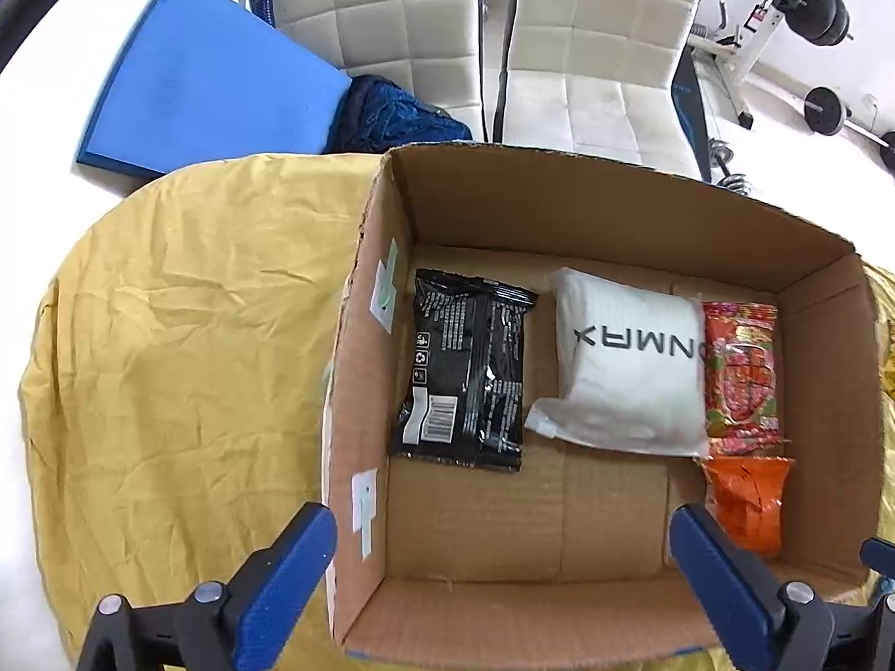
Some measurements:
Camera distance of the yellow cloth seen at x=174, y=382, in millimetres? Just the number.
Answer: 263
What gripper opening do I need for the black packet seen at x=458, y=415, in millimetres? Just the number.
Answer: 70
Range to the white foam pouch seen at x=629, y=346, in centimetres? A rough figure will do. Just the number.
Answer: 23
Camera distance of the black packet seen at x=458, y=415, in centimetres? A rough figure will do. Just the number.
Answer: 25
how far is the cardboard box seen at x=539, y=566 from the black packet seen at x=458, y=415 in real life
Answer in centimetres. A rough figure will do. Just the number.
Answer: 12
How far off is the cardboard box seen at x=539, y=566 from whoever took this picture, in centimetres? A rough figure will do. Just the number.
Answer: 26
